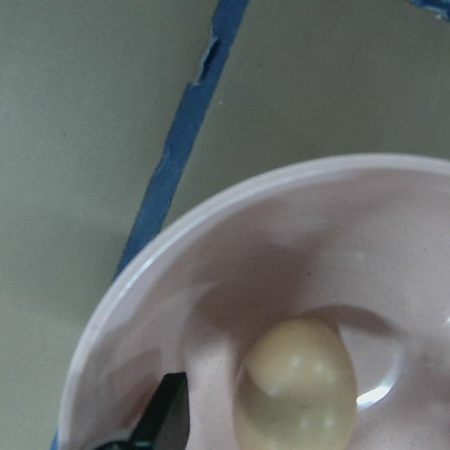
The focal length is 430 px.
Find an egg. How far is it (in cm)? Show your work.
Location: (294, 403)
Edges: (238, 383), (355, 383)
Span in the image = 355 - 238 = 117 px
Physical span ~ 4.2 cm
Distance = focal length * physical span / span in the image = 430 * 4.2 / 117 = 15.4 cm
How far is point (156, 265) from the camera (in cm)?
15.8
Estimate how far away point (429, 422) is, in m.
0.169
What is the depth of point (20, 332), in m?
0.167
